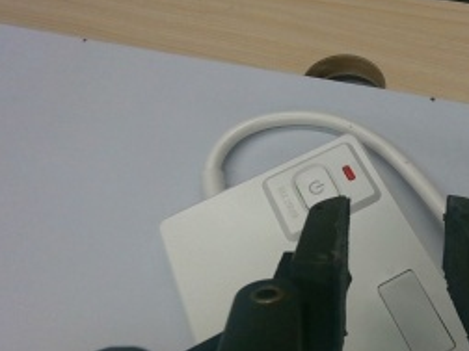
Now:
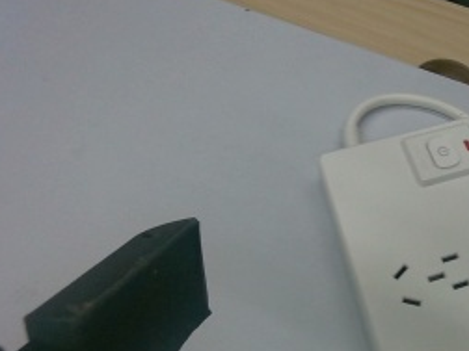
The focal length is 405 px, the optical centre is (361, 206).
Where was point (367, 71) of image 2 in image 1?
[235, 90]
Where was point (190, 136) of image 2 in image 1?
[17, 216]
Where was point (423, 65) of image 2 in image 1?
[311, 70]
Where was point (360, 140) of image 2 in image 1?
[223, 183]
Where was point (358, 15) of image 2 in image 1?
[231, 21]
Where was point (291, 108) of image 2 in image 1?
[143, 156]
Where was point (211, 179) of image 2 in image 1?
[44, 269]
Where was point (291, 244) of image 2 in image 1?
[149, 339]
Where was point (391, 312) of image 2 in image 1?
out of view
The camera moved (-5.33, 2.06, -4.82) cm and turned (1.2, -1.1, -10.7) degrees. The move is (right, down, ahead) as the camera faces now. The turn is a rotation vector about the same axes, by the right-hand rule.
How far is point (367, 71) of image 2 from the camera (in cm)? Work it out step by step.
Same point in image 1: (235, 90)
Lens distortion: small
With the camera's turn undone = (235, 90) rotated by (-1.2, 1.1, 10.7) degrees = (267, 79)
Disparity in x = 267 - 367 = -100 px
Pixels from centre = 267 - 361 = -94 px
Depth = (focal length × move right - pixels from centre × move ahead) / disparity = (405 × (-5.33) - (-94) × (-4.82)) / (-100) = (-2158.65 - 453.08) / (-100) = -2611.73 / (-100) = 26.1 cm
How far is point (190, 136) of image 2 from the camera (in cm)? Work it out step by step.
Same point in image 1: (17, 216)
Lens distortion: small
With the camera's turn undone = (17, 216) rotated by (-1.2, 1.1, 10.7) degrees = (34, 162)
Disparity in x = 34 - 190 = -156 px
Pixels from centre = 34 - 361 = -327 px
Depth = (focal length × move right - pixels from centre × move ahead) / disparity = (405 × (-5.33) - (-327) × (-4.82)) / (-156) = (-2158.65 - 1576.14) / (-156) = -3734.79 / (-156) = 23.9 cm
